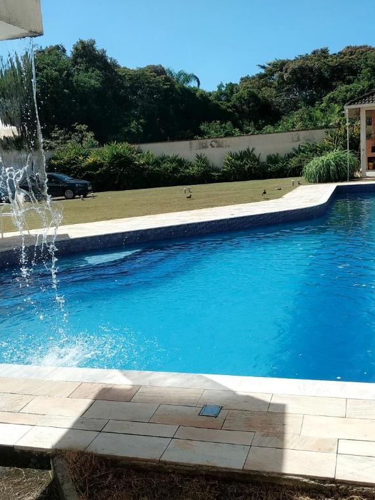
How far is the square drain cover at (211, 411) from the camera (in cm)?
290.7
